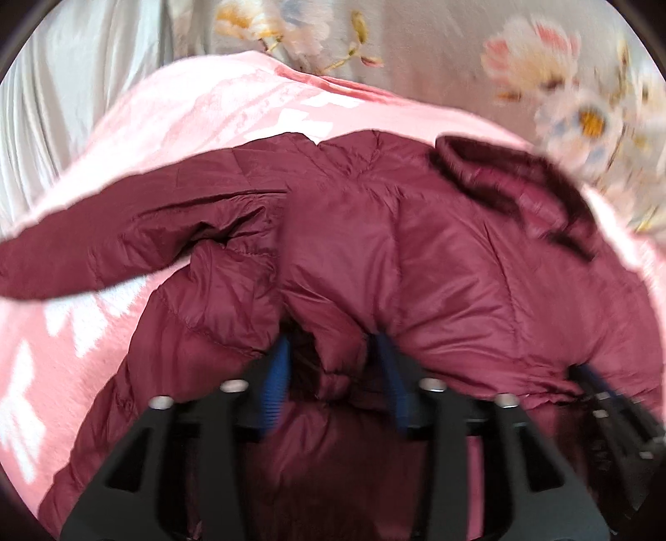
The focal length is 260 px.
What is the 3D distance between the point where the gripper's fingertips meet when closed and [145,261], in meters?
0.128

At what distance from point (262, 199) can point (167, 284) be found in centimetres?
8.2

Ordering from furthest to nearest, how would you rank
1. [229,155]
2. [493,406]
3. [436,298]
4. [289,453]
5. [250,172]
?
[229,155] > [250,172] > [436,298] > [289,453] > [493,406]

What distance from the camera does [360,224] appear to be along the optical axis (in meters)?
0.138

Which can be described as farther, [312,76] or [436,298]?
[312,76]

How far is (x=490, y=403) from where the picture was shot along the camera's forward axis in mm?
63

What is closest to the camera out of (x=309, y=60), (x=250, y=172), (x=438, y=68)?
(x=250, y=172)

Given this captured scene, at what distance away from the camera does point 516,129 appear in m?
0.345

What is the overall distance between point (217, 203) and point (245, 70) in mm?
397

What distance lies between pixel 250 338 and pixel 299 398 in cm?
3.5

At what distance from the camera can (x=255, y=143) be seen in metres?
0.228

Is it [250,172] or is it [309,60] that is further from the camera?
[309,60]

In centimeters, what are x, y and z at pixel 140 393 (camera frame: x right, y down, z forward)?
(-8.9, 5.7, 8.3)

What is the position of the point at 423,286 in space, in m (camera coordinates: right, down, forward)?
(0.045, 0.008, 0.123)

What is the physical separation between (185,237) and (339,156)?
0.158 m

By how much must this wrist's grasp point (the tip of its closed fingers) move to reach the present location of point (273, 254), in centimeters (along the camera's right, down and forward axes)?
(-3.3, -4.4, 1.2)

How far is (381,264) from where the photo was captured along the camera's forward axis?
0.421 ft

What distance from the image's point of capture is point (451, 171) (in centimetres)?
22.7

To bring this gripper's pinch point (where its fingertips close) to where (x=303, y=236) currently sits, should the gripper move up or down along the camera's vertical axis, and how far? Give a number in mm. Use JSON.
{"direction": "up", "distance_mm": 52}

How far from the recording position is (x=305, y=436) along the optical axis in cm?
8.7

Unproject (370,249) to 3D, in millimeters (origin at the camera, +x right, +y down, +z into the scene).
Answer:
(19, -11, 131)

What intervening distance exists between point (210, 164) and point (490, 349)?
0.251 metres

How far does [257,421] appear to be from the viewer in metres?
0.065

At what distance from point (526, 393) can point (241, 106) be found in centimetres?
45.0

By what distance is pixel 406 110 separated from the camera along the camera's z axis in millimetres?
365

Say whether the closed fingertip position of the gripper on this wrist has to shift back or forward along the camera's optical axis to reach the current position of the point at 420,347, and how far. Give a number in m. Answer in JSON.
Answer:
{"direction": "back", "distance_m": 0.022}

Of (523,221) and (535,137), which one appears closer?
(523,221)
